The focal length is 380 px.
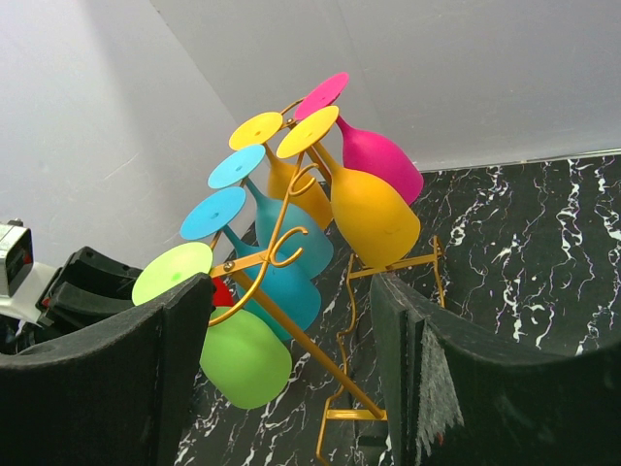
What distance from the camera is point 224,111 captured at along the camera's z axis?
0.995 m

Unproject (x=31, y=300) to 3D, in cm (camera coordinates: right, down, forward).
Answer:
(-21.7, 5.0, 29.3)

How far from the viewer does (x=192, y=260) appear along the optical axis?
325 millimetres

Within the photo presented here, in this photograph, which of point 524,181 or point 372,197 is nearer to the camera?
point 372,197

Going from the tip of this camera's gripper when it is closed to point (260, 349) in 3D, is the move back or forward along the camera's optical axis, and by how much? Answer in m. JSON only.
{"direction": "forward", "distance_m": 0.213}

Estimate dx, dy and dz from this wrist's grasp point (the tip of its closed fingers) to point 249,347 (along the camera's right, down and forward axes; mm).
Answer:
(-49, 86, 207)

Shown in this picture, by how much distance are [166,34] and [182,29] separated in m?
0.040

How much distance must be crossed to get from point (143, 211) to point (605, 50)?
34.44 inches

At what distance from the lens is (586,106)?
0.600 metres

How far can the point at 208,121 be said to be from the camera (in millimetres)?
959

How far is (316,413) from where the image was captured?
1.796 feet

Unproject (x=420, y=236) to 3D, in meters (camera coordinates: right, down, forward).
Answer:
(0.197, 0.000, 0.688)

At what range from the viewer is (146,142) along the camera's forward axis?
0.845 metres

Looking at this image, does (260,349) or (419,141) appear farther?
(419,141)

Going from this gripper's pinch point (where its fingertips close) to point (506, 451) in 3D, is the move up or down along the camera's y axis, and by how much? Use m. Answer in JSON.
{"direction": "down", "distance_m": 0.016}

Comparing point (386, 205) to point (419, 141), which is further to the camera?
point (419, 141)

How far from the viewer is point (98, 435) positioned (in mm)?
67

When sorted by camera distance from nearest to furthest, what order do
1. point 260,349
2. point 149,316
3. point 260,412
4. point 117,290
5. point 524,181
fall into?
point 149,316 < point 117,290 < point 260,349 < point 260,412 < point 524,181

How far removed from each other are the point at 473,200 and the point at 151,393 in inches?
27.09

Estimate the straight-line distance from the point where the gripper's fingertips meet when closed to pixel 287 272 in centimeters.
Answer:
27.9

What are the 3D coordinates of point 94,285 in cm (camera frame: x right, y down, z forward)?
(-18.4, 4.2, 32.2)

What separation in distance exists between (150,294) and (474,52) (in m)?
0.619

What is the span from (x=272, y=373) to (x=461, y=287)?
0.336m

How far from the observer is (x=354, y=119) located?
0.843 m

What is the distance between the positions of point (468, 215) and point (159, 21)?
0.791 m

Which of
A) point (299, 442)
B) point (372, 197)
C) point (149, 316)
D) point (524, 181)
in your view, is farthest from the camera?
point (524, 181)

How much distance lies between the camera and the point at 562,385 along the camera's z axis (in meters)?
0.046
